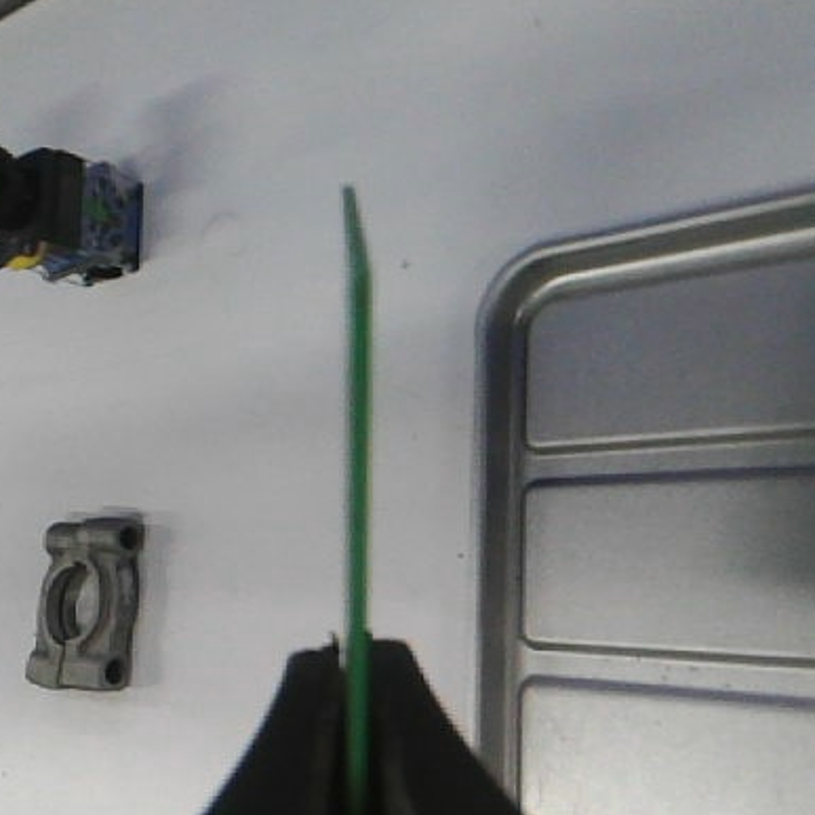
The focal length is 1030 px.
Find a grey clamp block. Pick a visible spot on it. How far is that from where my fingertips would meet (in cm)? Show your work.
Where the fingertips would meet: pixel (359, 725), depth ≈ 11.7 cm
Grey clamp block: pixel (89, 597), depth ≈ 33.2 cm
Forward = object depth − fingertip depth = 33.2 − 11.7 = 21.5 cm
Right of the fingertips ≈ -8.1 cm
Down from the fingertips ≈ 1.8 cm
Straight-line distance = √(forward² + right² + down²) = √(21.5² + (-8.1)² + 1.8²) = 23.0 cm
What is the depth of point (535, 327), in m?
0.242
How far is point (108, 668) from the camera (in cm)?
31.4
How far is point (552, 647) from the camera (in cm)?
22.6
